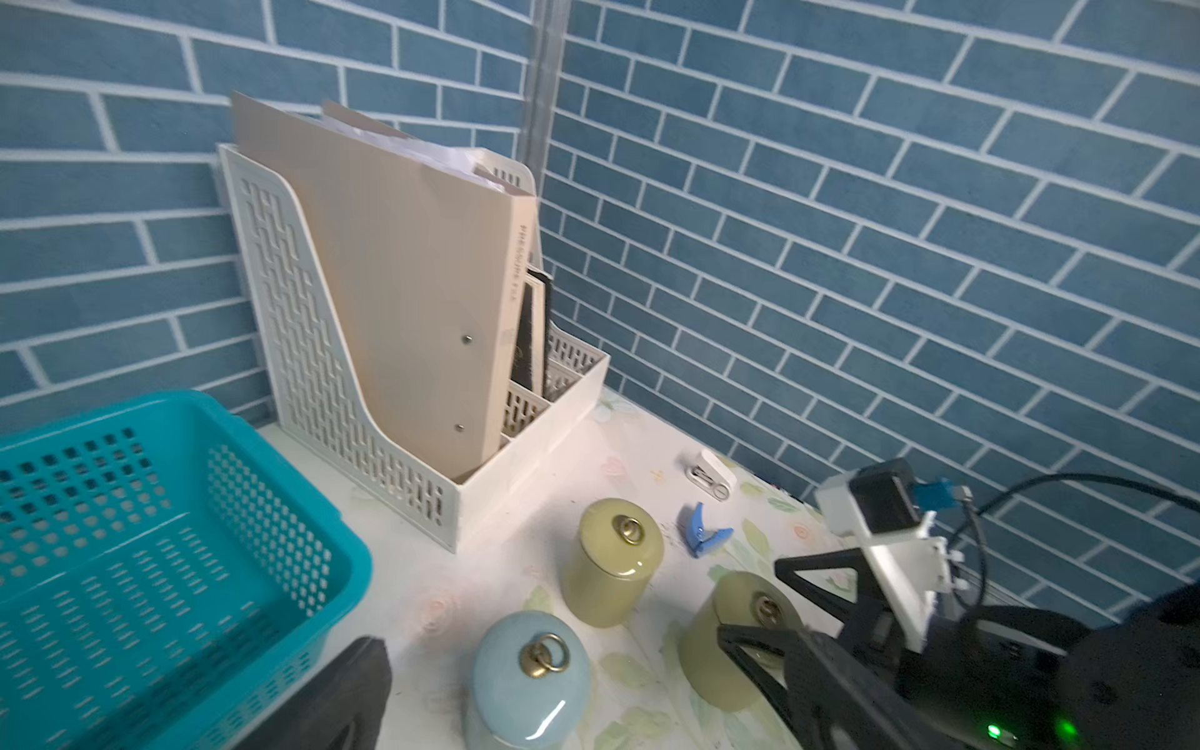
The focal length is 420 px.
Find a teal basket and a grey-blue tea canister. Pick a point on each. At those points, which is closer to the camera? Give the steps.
Teal basket: at (185, 569), depth ≈ 35.2 cm
Grey-blue tea canister: at (531, 673), depth ≈ 26.9 cm
Comparison: 26.9 < 35.2
Closer: grey-blue tea canister
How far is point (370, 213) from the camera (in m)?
0.309
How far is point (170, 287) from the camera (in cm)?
38.0
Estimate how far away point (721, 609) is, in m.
0.352
